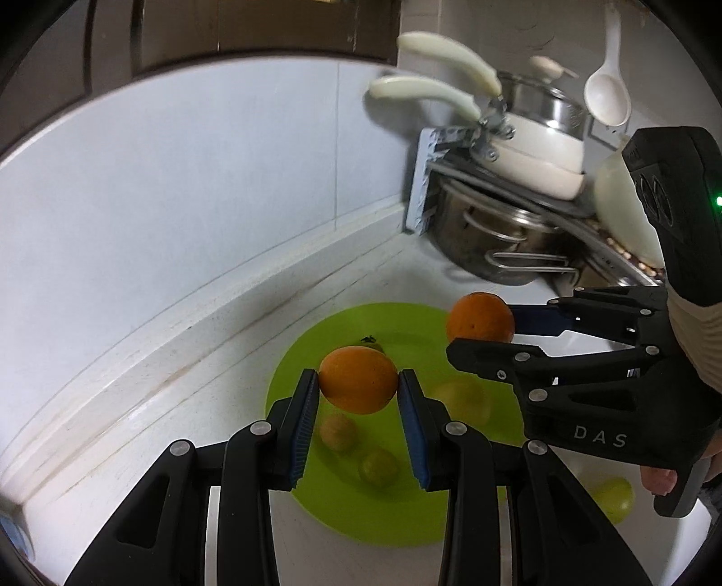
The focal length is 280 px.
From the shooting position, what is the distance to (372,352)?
0.121m

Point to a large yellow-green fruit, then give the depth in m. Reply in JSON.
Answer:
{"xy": [465, 399], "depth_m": 0.178}

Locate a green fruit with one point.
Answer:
(614, 498)

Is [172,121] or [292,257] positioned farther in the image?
[292,257]

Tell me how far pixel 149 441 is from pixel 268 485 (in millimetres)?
209

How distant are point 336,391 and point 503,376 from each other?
7.4cm

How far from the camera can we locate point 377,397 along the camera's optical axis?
0.365 ft

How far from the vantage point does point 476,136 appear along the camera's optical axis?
0.289 metres

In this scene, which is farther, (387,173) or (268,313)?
(387,173)

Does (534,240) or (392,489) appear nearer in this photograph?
(392,489)

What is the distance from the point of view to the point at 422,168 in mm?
324

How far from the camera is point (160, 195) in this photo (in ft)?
0.497

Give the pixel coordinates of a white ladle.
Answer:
(607,97)

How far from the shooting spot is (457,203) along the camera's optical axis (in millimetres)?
309

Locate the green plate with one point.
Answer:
[313,362]

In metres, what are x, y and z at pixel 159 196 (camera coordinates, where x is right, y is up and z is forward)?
(-0.144, 0.079, 0.151)

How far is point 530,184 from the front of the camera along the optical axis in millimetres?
258

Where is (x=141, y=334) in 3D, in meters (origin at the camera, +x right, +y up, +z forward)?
(-0.191, -0.025, 0.189)

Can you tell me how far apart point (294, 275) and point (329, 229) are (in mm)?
72

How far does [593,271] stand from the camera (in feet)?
0.881

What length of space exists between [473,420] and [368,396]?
0.358ft
